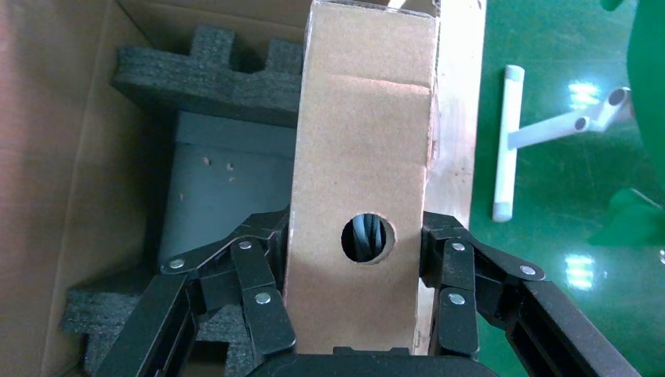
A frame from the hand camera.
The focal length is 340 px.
Q: distance camera the box at pixel (361, 140)
Roughly is fine.
A: About 5 inches.
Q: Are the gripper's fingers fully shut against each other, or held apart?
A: Held apart, around a cardboard box
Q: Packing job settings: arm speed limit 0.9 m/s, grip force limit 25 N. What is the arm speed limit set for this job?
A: 0.9 m/s
Q: Which of the carton at pixel (63, 156) and the spot at (403, 206) is the camera farther from?
A: The carton at pixel (63, 156).
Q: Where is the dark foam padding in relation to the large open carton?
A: The dark foam padding is inside the large open carton.
Q: I want to know how far the spot at (139, 184) is from the camera. Roughly is fine.
A: About 17 inches.
Q: Report the depth value at the spot at (20, 166). Roughly is fine.
A: About 11 inches.
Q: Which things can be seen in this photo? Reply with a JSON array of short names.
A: ["narrow brown cardboard box with a round hole", "large open cardboard box", "dark foam padding", "black gripper fingers", "white tube frame", "green floor"]
